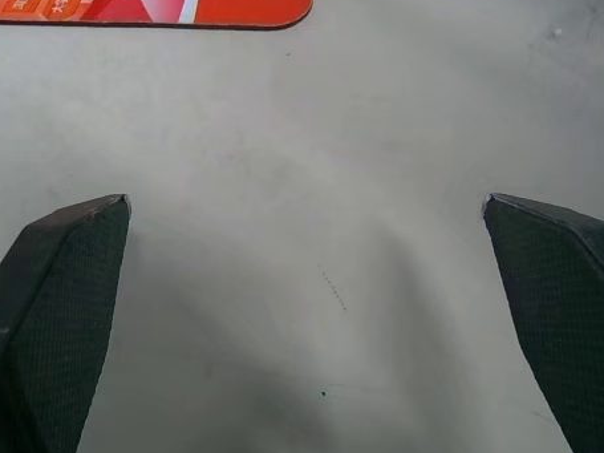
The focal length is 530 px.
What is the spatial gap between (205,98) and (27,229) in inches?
3.17

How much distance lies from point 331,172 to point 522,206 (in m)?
0.06

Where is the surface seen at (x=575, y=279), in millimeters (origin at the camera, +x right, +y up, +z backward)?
(38, -7, -76)

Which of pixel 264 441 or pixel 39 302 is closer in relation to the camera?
pixel 39 302

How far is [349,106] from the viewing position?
152 mm

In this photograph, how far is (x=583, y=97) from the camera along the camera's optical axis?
165 millimetres

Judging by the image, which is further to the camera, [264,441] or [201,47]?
[201,47]

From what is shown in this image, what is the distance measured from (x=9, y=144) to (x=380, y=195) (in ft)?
0.31

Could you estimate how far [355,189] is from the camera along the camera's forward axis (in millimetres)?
138

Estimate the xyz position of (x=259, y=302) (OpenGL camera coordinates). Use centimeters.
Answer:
(-1.0, -1.7, -11.9)

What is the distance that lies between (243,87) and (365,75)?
0.04 m

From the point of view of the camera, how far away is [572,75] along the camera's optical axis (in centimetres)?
16.9

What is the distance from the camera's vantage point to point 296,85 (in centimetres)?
15.3

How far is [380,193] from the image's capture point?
138mm

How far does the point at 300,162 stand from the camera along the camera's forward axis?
0.14 meters

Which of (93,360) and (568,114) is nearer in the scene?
(93,360)

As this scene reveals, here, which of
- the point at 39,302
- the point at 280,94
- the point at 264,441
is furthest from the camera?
the point at 280,94

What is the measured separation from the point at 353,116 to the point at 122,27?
7.5 cm

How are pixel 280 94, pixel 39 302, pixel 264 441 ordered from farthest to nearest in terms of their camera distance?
pixel 280 94
pixel 264 441
pixel 39 302

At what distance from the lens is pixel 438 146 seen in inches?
5.89

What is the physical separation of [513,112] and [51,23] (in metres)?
0.14

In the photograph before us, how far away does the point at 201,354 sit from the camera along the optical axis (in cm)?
11.0

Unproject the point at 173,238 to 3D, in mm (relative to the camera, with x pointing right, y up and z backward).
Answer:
(-30, -3, -122)
